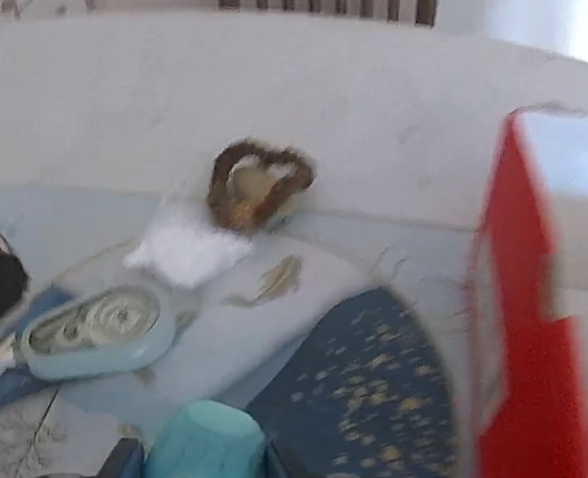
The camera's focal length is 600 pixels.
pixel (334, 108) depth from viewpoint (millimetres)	459
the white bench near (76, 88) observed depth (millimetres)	493
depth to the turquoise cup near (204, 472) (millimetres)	128
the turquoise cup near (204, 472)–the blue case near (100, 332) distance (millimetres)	177
